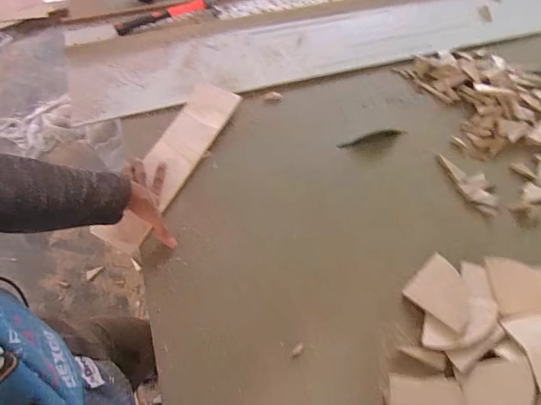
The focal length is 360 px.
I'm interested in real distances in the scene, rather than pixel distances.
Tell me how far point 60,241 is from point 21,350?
4.020ft

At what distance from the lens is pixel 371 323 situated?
609mm

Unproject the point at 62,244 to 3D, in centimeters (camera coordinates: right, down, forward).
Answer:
(-83.2, 16.7, 136.5)

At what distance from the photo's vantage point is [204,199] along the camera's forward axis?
2.280 feet

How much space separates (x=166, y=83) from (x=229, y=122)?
0.185 m

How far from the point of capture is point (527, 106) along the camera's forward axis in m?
0.810

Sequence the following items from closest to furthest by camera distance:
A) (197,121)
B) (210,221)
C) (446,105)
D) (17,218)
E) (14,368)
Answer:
(14,368)
(17,218)
(210,221)
(197,121)
(446,105)

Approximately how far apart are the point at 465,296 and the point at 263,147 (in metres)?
0.456

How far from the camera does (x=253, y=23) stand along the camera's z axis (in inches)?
35.32

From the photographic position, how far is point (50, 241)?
1.367 m

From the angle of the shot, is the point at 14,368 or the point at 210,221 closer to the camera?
the point at 14,368

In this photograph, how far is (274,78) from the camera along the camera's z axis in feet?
2.768

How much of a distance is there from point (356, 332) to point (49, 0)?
2.166m

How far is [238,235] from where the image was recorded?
67.5cm

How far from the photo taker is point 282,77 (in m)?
0.847

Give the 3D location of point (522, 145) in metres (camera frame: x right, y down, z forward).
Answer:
(0.510, -0.117, 0.777)

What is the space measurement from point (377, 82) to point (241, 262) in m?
0.533

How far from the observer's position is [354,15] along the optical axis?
0.943m

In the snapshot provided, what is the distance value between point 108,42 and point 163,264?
22.97 inches

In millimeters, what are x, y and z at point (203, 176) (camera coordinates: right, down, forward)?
(-138, -53, 717)

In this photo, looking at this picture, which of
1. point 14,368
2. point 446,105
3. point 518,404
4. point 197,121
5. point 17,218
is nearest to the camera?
point 14,368

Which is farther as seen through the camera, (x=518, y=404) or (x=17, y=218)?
(x=518, y=404)

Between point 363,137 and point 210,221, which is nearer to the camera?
point 210,221
